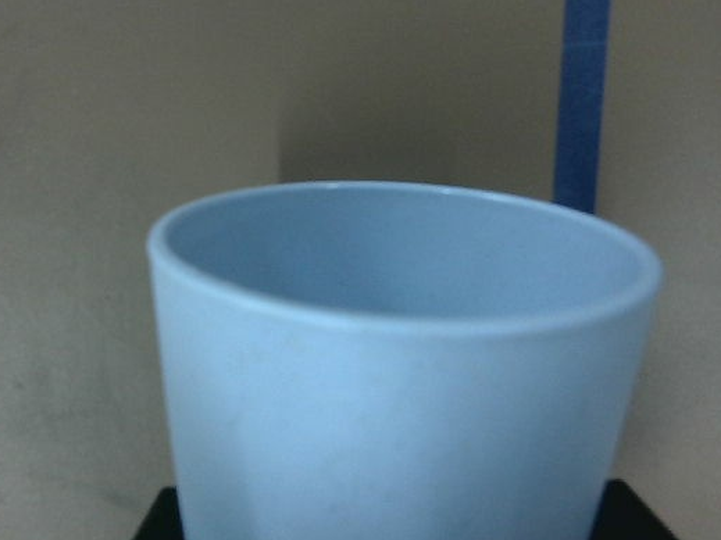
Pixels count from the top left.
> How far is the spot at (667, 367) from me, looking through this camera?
6.2 in
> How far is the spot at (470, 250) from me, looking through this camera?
5.5 in
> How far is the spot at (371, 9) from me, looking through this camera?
5.3 in
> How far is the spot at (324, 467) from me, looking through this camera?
3.5 in
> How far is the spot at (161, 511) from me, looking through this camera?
5.2 in
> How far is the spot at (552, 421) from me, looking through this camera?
4.2 in
